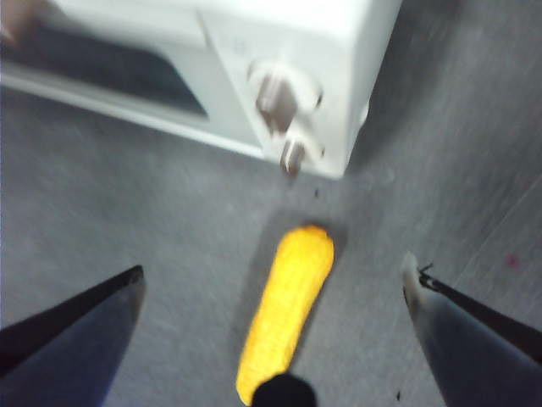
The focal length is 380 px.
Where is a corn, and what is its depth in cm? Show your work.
Location: (303, 258)
Edges: (258, 308), (303, 323)
Size in pixels = √((303 − 258)² + (323 − 308)²) = 47 px
Real size ≈ 3.5 cm
Depth = focal length × real size / size in pixels = 380 × 3.5 / 47 = 28.3 cm
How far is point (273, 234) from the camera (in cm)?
32.1
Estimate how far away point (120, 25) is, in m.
0.180
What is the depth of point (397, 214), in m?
0.312
